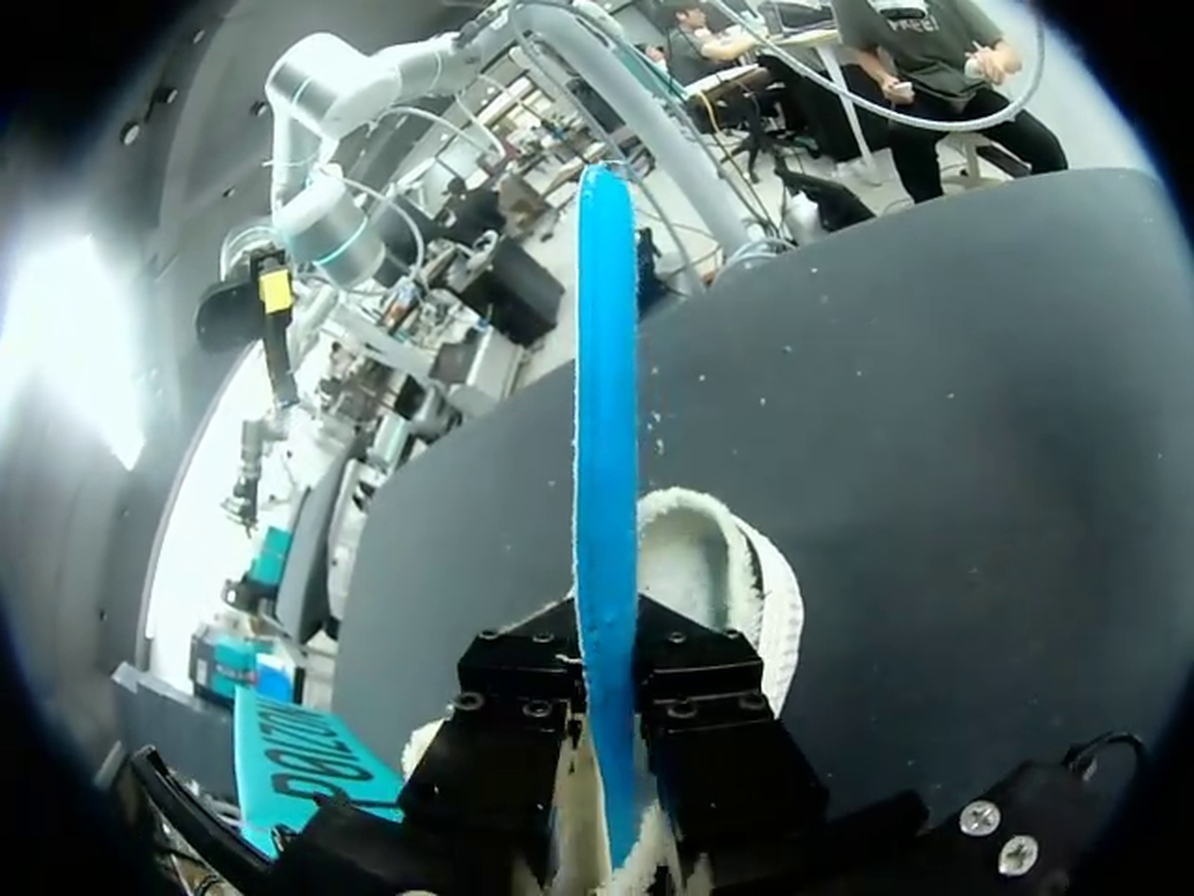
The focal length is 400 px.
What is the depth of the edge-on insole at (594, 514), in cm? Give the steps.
True size ≈ 1.2 cm
Opposite edges: (573, 514), (635, 514)
Size in pixels = 635 − 573 = 62 px
Depth = focal length × true size ÷ size in pixels = 400 × 1.2 ÷ 62 = 7.7 cm
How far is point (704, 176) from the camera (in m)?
0.71
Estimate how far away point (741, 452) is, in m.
0.18
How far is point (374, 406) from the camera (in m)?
3.46
